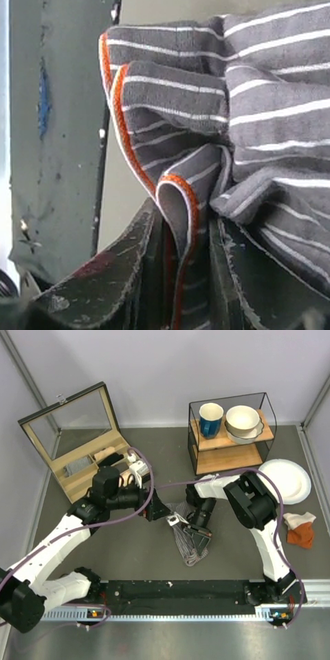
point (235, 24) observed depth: 129 millimeters
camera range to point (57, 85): 250 millimeters
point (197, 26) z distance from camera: 134 millimeters
